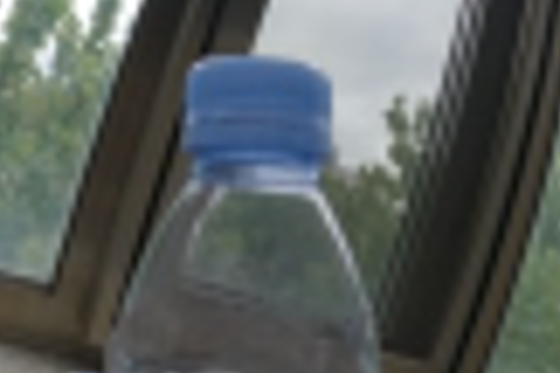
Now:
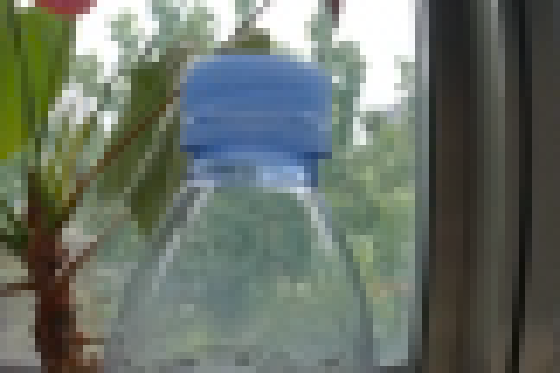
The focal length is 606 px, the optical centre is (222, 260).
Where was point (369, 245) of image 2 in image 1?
[36, 163]
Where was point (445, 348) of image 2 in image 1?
[81, 276]
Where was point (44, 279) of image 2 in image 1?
out of view
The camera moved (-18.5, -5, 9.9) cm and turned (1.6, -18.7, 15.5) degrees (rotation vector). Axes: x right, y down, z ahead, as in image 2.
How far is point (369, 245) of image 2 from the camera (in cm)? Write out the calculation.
Match in image 1: (36, 163)
Lens distortion: too large to triangulate
Estimated depth ≈ 70.0 cm
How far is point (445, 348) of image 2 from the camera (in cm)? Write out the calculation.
Match in image 1: (81, 276)
Lens distortion: too large to triangulate
Estimated depth ≈ 69.6 cm
